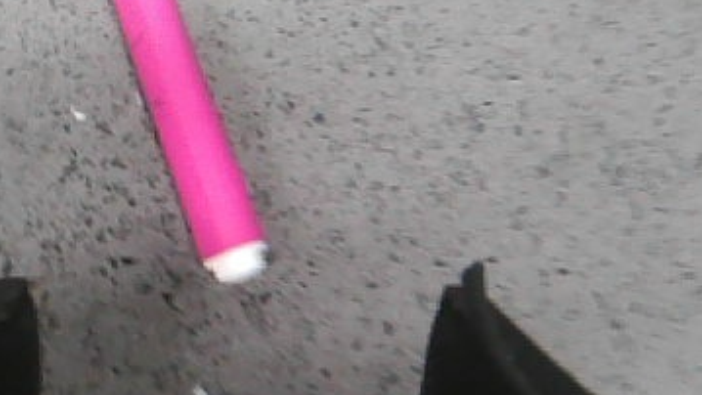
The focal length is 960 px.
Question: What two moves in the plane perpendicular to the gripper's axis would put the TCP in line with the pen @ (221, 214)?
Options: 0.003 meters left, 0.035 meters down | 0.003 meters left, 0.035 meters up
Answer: 0.003 meters left, 0.035 meters down

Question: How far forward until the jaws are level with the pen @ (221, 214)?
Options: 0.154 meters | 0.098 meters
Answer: 0.098 meters

